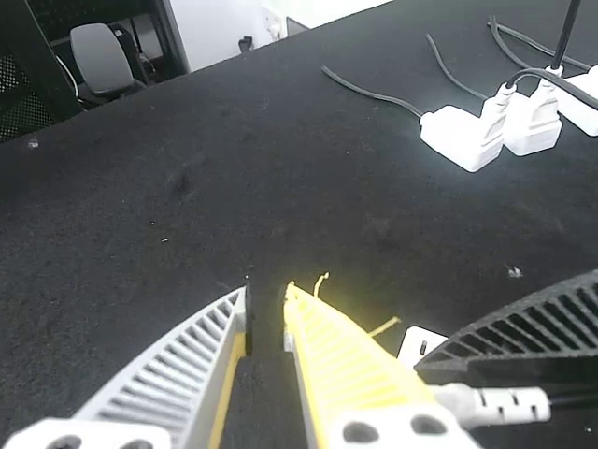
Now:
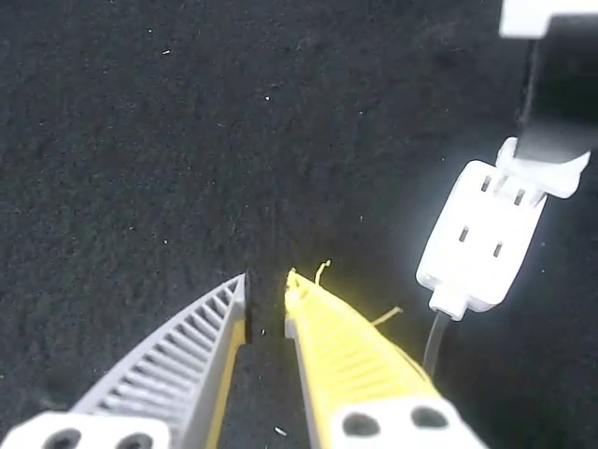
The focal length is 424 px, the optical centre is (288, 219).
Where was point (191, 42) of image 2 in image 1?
[177, 215]
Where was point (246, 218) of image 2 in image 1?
hidden
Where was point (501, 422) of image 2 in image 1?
out of view
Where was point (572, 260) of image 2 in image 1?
hidden
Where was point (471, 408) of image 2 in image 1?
out of view
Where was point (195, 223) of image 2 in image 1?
hidden
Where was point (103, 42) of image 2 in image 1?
[101, 216]
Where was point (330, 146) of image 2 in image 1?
hidden
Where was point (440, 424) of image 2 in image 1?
on the gripper
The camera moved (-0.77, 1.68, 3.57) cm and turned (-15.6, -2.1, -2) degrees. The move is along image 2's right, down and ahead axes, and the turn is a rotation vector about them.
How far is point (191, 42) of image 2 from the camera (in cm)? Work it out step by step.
Same point in image 1: (177, 215)
Lens distortion: small
Without the rotation = (177, 215) rotated by (15.6, 2.1, 2) degrees = (192, 93)
Disparity in y = 93 - 42 = 51 px
Pixels from centre = 93 - 219 = -126 px
Depth = (focal length * move down - pixels from centre * move ahead) / disparity = (424 * 1.68 - (-126) * 3.57) / 51 = (712.32 - (-449.82)) / 51 = 1162.14 / 51 = 22.8 cm
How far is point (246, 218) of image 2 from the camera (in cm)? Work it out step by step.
Same point in image 1: hidden, so can't triangulate
Depth: about 18.5 cm
